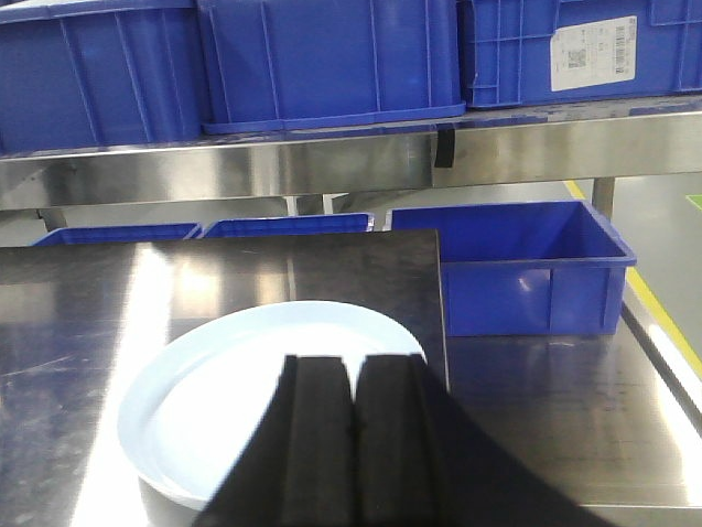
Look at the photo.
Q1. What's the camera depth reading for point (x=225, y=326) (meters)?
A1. 0.377 metres.

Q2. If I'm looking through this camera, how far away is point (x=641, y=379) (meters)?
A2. 1.002 metres.

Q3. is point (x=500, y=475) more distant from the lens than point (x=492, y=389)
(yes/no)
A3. No.

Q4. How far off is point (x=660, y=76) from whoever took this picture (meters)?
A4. 0.656 metres.

